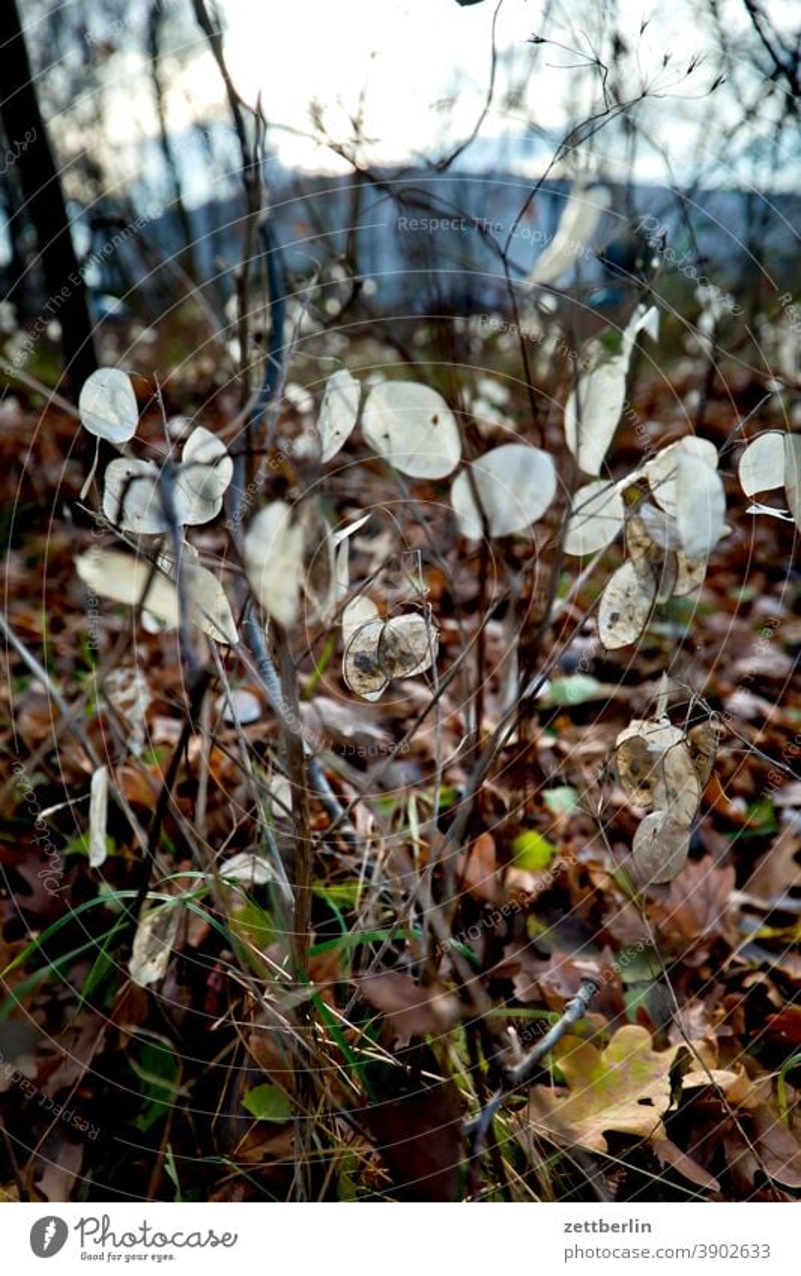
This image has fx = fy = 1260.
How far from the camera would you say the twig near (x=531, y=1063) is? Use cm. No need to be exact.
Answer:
Somewhere near 46 centimetres.
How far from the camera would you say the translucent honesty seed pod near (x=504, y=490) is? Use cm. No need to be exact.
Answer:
Somewhere near 47 centimetres.
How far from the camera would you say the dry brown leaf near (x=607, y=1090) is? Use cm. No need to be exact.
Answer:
Somewhere near 51 centimetres.
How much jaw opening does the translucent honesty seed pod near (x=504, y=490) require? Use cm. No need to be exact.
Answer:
Close to 3 centimetres.
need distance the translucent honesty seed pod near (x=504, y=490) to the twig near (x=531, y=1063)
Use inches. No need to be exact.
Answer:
About 8 inches, straight-line.
